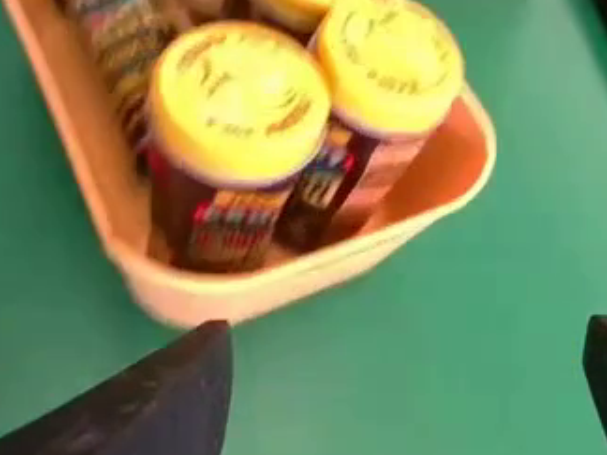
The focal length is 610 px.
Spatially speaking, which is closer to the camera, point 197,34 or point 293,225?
point 197,34

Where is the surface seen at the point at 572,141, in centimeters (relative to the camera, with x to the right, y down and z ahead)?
(16.3, -5.2, 35.9)

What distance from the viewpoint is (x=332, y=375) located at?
256 mm

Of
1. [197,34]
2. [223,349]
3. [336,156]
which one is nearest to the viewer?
[223,349]

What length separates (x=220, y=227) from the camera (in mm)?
194

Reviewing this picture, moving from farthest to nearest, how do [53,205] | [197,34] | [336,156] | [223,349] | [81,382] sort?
[53,205] > [81,382] > [336,156] > [197,34] > [223,349]

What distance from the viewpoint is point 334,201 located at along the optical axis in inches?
8.86

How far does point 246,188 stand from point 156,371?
0.317 feet

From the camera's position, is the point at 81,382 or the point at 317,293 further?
the point at 317,293

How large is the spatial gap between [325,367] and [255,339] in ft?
0.104

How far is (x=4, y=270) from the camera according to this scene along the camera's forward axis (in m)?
0.247

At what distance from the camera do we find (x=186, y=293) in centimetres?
18.8

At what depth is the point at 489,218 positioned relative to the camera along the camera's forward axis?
31.6 cm

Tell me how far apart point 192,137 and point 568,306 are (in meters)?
0.223

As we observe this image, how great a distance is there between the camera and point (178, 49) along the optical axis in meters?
0.177

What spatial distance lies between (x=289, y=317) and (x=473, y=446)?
0.318ft

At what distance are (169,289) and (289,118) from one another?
0.210 feet

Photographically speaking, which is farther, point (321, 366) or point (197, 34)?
point (321, 366)

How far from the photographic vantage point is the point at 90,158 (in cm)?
27.0

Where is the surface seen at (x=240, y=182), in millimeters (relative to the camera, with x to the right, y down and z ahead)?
(-17, -12, 171)

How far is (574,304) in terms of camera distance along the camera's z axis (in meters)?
0.302

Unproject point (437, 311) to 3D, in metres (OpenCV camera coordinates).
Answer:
(0.064, 0.040, 0.282)

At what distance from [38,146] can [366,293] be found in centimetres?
15.9
